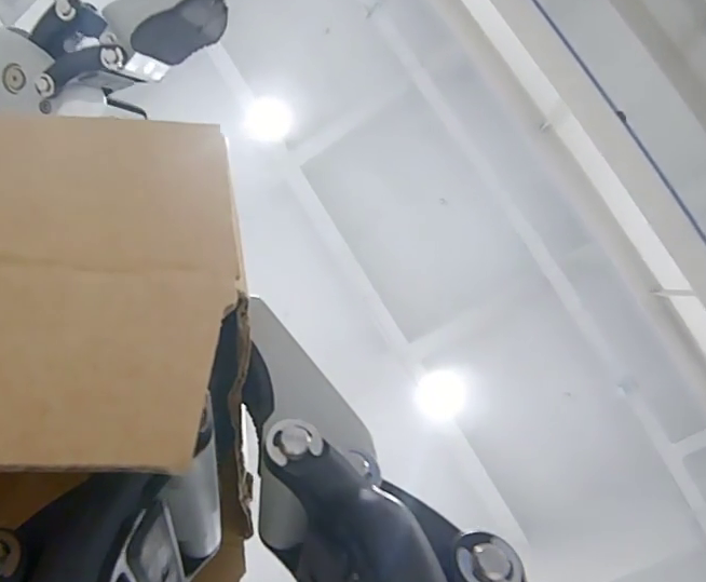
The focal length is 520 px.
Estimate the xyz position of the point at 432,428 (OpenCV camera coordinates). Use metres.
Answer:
(1.161, 2.041, 8.034)

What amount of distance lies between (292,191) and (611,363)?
4844mm

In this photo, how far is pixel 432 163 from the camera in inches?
300.16

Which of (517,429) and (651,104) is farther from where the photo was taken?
(517,429)

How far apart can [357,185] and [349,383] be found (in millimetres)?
3000

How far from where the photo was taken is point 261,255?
8.025 metres

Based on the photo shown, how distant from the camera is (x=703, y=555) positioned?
23.241 feet

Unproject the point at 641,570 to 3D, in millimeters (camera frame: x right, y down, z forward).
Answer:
(3788, 3681, 7378)

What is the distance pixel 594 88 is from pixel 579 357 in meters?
3.645

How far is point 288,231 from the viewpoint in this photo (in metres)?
7.973

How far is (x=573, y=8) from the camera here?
19.640ft

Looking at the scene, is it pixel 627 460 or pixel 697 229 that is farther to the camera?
pixel 627 460

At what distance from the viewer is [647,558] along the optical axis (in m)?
7.466

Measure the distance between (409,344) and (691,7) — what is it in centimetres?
488.3

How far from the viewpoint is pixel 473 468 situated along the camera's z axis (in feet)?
26.137

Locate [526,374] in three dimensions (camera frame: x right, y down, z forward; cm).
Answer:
(231.9, 113.7, 761.7)

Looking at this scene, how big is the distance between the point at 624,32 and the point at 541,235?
2.446 metres

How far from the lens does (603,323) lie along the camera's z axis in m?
7.250

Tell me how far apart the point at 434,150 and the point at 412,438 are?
421.1cm

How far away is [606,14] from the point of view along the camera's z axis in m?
5.948

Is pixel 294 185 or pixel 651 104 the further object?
pixel 294 185
